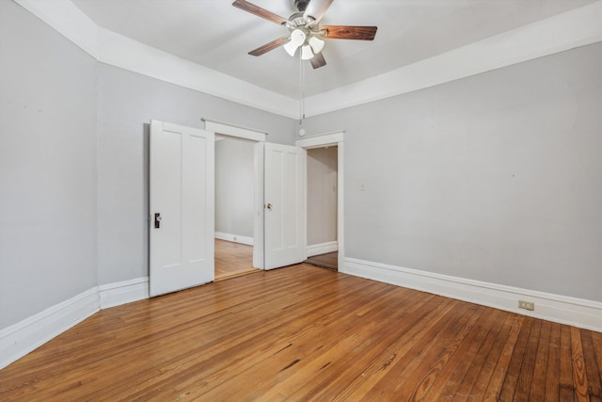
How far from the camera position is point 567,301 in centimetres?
255

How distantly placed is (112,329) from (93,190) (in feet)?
4.76

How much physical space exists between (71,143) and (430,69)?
4.24 meters

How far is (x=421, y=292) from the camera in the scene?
11.3 feet

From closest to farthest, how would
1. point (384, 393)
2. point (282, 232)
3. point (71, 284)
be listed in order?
point (384, 393) → point (71, 284) → point (282, 232)

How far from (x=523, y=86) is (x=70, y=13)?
466 centimetres

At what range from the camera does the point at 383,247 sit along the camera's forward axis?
389 centimetres

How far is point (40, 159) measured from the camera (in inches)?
87.7

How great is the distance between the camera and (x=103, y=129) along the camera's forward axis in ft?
9.52

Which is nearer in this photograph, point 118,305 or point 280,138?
point 118,305

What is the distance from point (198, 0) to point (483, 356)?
12.9 feet

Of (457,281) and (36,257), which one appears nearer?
(36,257)

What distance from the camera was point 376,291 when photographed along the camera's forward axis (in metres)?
3.47

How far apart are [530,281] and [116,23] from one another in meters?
5.21

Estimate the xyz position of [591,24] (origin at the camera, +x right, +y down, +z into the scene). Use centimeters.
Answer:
(276, -167, 247)

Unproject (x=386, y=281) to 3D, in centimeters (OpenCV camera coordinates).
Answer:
(125, 118, 382)

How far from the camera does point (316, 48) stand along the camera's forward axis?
8.80ft

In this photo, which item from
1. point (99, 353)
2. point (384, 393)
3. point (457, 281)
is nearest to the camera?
point (384, 393)

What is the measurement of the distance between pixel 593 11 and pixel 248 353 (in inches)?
172

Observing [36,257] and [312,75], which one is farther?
[312,75]

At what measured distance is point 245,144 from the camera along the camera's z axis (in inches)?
270

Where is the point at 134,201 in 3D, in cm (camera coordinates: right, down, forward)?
(-200, 1, 312)

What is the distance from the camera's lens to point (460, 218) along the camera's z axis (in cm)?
321
